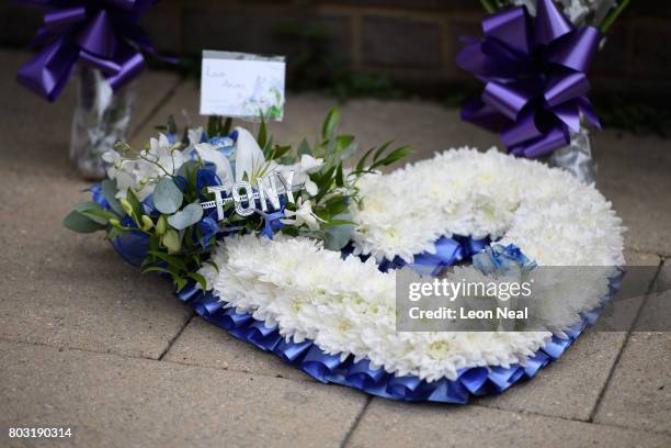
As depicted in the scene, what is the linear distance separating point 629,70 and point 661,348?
1522 millimetres

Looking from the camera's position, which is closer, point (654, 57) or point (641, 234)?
point (641, 234)

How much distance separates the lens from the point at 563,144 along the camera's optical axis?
9.93 feet

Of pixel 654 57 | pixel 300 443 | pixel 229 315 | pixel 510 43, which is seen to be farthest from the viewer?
pixel 654 57

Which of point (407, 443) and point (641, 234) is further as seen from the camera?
point (641, 234)

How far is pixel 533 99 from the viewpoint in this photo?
10.00ft

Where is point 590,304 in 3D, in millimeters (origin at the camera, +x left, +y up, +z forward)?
(-609, -192, 2518)

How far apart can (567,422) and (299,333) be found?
2.03ft

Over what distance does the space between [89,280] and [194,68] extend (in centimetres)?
144

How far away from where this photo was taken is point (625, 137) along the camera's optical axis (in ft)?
11.7

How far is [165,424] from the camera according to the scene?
222cm

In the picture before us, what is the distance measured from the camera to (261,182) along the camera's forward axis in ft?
8.27

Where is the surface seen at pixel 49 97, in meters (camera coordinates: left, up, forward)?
(0.85, 0.38, 3.14)

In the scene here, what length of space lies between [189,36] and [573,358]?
2198mm

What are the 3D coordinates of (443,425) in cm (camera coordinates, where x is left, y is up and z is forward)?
(-23, -42, 222)

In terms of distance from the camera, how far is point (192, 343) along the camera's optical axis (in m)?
2.53

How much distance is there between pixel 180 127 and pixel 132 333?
1.25 meters

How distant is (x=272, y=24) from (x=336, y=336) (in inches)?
75.4

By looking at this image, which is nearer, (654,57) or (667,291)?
(667,291)

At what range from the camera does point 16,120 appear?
3686 mm

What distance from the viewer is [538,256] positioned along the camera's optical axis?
2.52 metres

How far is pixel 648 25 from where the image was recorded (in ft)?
11.9

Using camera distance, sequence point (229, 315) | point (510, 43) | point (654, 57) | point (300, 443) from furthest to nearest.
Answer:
point (654, 57)
point (510, 43)
point (229, 315)
point (300, 443)
